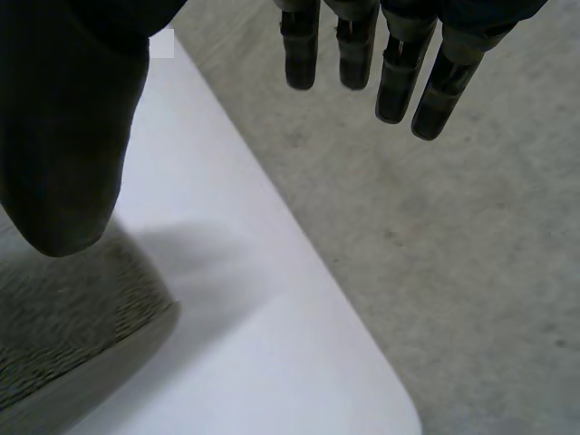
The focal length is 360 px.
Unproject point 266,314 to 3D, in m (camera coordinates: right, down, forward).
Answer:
(-0.018, 0.091, 0.328)

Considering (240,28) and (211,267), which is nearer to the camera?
(211,267)

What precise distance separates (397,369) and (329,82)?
0.438 m

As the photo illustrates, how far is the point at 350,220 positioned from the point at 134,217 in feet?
1.128

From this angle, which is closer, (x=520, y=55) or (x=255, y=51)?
(x=520, y=55)

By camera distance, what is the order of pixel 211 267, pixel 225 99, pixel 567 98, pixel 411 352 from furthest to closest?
pixel 225 99 > pixel 411 352 > pixel 567 98 > pixel 211 267

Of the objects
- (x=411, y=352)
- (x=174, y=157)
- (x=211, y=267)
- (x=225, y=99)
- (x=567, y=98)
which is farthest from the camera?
(x=225, y=99)

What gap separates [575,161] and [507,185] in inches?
3.06

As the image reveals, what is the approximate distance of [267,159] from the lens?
1.875 ft

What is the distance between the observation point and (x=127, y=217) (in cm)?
25.4

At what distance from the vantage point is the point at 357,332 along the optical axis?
49.9cm

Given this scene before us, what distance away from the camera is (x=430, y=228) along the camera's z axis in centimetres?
49.8

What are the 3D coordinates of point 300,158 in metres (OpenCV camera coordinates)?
(0.021, -0.087, 0.555)

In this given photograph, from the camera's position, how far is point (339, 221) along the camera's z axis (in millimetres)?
541

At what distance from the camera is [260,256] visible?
38.5cm

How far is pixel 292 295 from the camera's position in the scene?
0.394 metres

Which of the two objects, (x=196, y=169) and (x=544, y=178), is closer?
(x=196, y=169)

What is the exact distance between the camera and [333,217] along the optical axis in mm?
544

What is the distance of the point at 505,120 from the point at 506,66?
0.069m

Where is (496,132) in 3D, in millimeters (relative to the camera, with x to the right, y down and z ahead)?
(273, -107, 462)

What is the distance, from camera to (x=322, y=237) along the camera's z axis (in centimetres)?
55.1

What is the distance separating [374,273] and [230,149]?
0.901 feet

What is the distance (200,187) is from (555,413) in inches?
20.91
